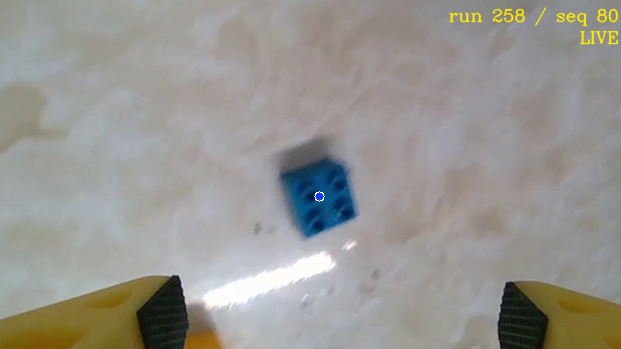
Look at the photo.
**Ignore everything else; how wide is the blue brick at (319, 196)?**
Approx. 1.3 inches.

